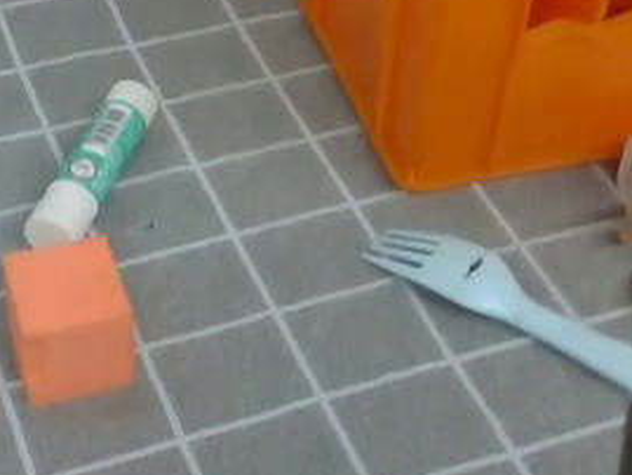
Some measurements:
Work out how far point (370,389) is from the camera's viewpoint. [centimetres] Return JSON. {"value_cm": 48.7}
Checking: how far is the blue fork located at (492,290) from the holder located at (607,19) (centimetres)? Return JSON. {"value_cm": 11.0}
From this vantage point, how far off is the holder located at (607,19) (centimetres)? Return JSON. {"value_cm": 52.9}
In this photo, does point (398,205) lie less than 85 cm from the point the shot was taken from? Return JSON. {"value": true}
